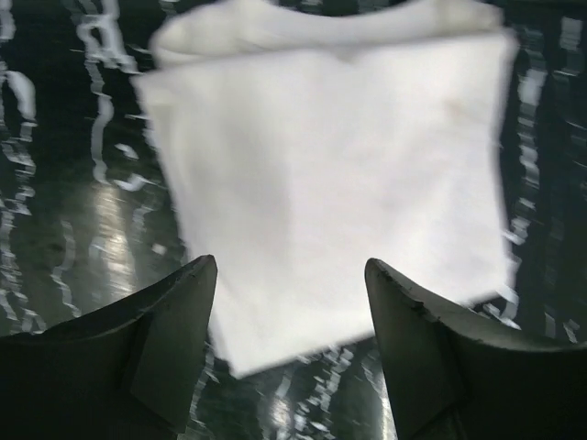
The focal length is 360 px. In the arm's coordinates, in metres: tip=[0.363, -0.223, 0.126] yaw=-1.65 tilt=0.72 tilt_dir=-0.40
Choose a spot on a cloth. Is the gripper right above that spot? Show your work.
Cloth: pixel (318, 153)
Spot straight below the gripper: (257, 230)
Offset right in the picture: about 0.040 m
Offset up in the picture: about 0.048 m
Picture right, in the arm's axes = (cos(yaw), sin(yaw)) = (cos(-1.65), sin(-1.65)) = (-0.079, -0.997)
Picture up, in the arm's axes = (-sin(yaw), cos(yaw)) = (0.997, -0.079)
Move = offset right * picture right + offset up * picture up = 0.040 * (-0.079, -0.997) + 0.048 * (0.997, -0.079) = (0.045, -0.044) m
Target = tip + move = (0.363, -0.223) + (0.045, -0.044) = (0.408, -0.267) m
Distance to move = sqrt(0.045^2 + (-0.044)^2) = 0.063 m
Lined up (within 0.02 m)? 0.063 >= 0.02, so no
